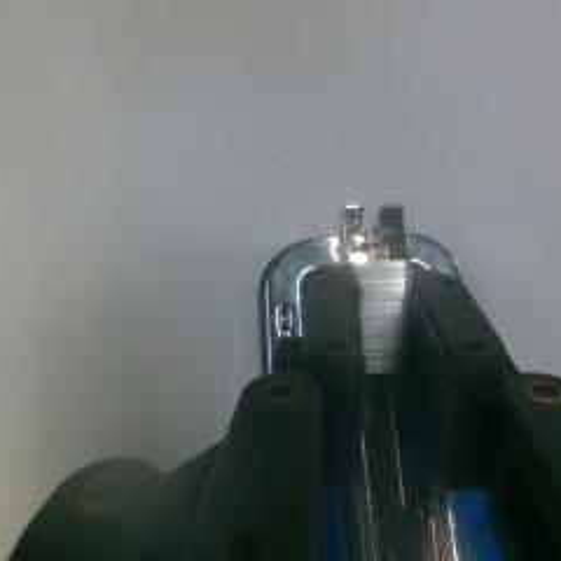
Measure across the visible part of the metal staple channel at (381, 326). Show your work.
Actual span ≈ 2.1 cm
Endpoints: (381, 260), (381, 372)
Span in pixels = 372 - 260 = 112 px
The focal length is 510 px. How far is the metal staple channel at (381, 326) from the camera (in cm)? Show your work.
Distance from the camera = focal length × actual span / span in pixels = 510 × 2.1 / 112 = 9.6 cm
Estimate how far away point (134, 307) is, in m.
0.15
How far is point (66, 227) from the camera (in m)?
0.15
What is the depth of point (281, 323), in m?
0.12
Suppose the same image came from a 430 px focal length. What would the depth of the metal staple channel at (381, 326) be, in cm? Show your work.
Distance from the camera = focal length × actual span / span in pixels = 430 × 2.1 / 112 = 8.1 cm
